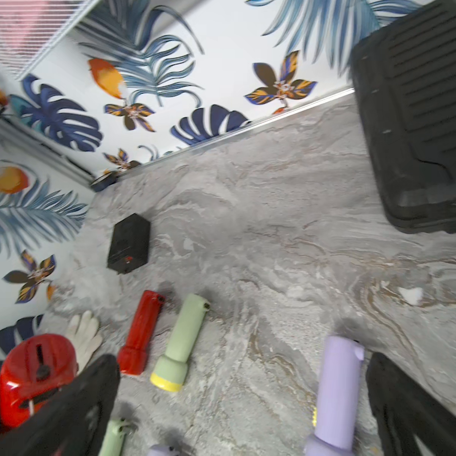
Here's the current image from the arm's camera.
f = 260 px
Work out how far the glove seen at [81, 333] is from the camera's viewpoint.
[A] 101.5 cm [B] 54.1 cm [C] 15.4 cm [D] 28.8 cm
[B]
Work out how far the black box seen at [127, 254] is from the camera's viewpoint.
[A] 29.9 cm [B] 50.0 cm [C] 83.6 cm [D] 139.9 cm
[B]
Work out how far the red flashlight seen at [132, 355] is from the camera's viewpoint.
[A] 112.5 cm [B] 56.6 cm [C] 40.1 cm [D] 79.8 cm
[C]
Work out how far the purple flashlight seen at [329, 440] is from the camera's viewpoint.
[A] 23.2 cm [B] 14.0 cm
[A]
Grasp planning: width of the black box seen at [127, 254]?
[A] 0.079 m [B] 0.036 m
[A]
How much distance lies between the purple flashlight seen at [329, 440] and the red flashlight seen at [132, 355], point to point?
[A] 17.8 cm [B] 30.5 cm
[B]
